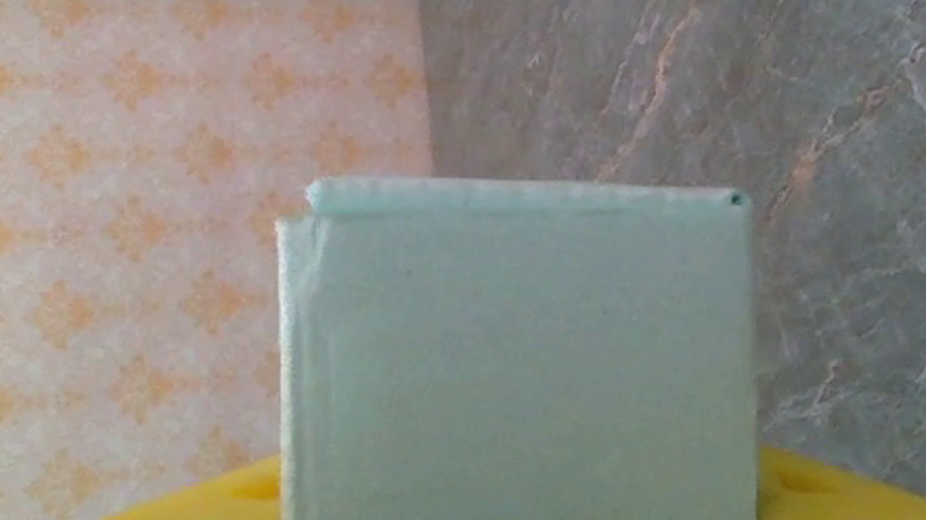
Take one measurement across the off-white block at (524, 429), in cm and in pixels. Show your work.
Actual span ≈ 4.2 cm
Edges: (284, 432), (754, 428)
Span in the image = √((754 − 284)² + (432 − 428)²) = 470 px
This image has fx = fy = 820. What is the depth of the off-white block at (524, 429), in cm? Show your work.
Depth = focal length × actual span ÷ span in the image = 820 × 4.2 ÷ 470 = 7.3 cm
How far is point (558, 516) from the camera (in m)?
0.073
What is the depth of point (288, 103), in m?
0.819
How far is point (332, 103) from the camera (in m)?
0.835
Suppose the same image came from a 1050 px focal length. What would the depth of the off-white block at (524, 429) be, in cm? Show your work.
Depth = focal length × actual span ÷ span in the image = 1050 × 4.2 ÷ 470 = 9.4 cm
